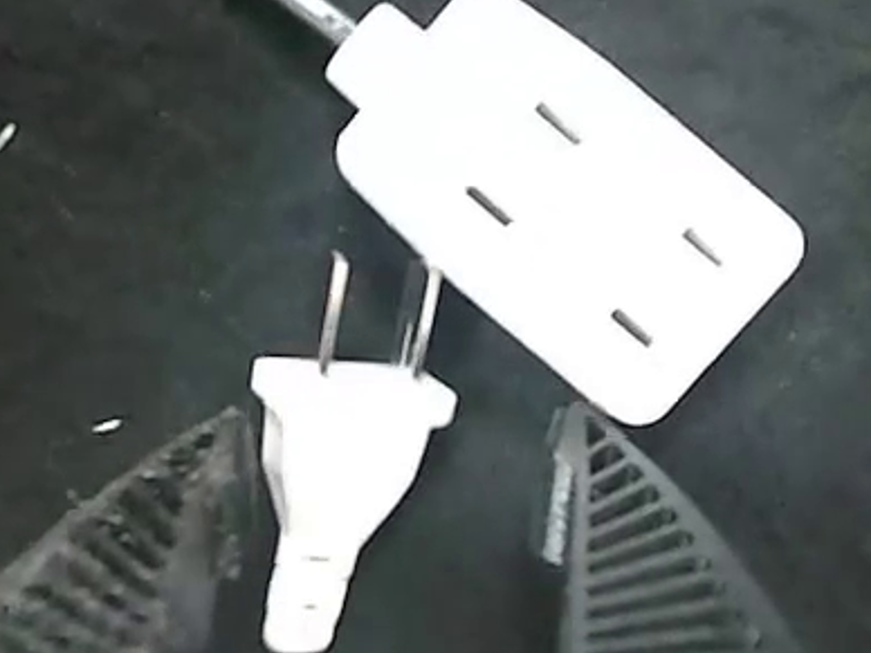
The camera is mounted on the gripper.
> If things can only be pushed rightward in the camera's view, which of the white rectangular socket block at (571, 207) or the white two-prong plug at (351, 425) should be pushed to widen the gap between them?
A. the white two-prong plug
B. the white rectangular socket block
B.
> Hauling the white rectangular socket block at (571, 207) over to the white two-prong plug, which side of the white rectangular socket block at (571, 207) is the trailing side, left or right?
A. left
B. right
B.
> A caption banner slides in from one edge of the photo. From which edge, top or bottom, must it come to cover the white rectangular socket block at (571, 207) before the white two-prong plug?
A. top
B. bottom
A.
